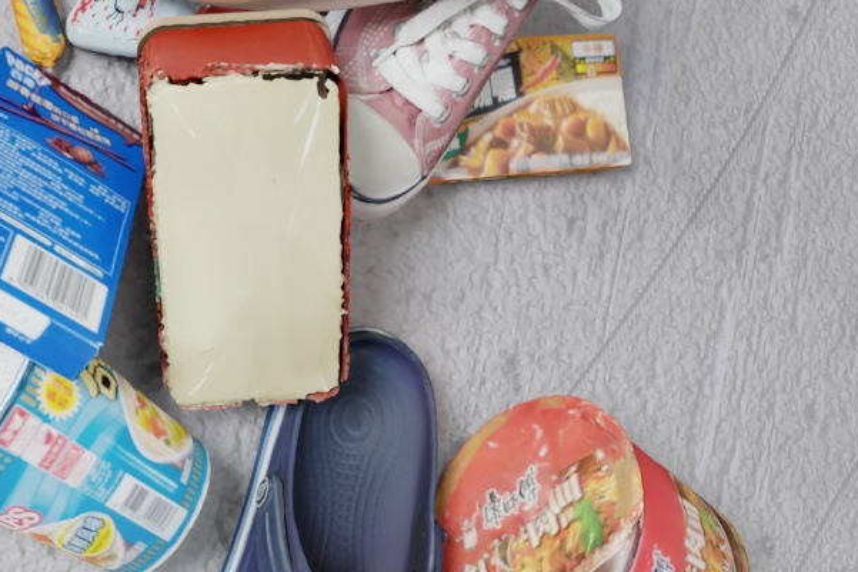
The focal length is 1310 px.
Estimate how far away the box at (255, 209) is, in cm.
56.6
